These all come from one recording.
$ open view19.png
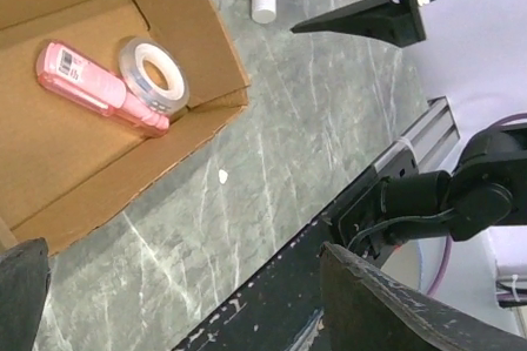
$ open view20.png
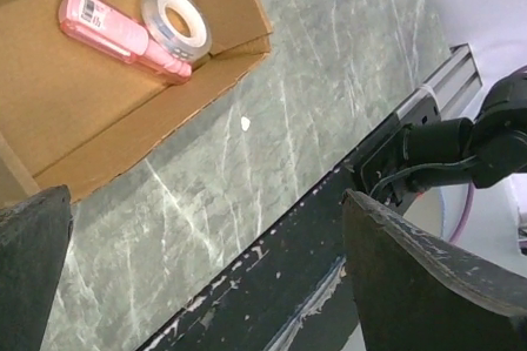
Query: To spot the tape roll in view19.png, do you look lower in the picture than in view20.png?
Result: Yes
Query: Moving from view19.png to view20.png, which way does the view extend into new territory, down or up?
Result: Down
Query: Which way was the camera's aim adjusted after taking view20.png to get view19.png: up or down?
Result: Up
